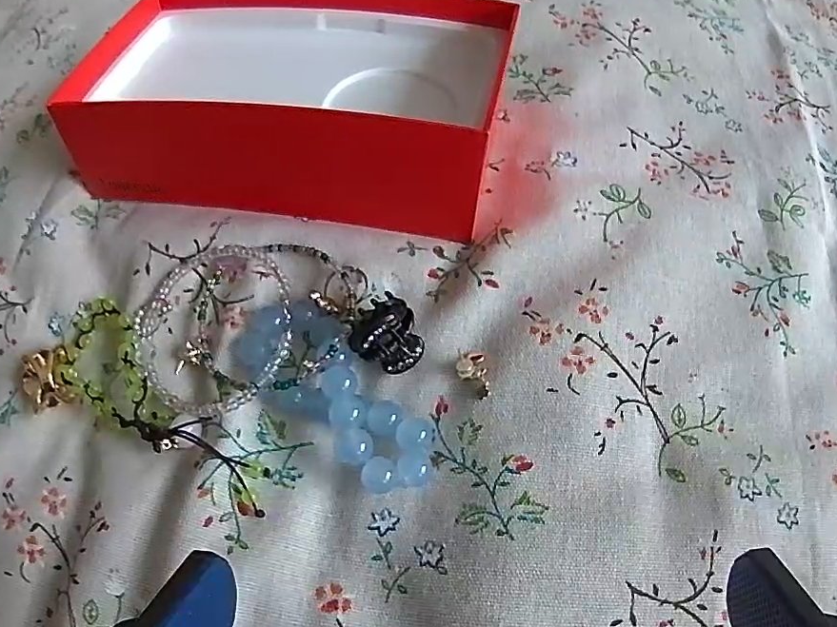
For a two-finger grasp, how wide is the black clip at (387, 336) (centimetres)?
It's about 2.5 cm across.
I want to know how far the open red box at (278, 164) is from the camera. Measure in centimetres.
18.9 cm.
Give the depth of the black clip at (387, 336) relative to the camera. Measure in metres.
Roughly 0.191 m.
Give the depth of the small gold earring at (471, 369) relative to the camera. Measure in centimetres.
Depth: 19.6 cm.
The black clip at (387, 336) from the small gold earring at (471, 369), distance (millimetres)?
Estimated: 30 mm.
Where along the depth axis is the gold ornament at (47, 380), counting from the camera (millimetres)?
Maybe 174 mm.
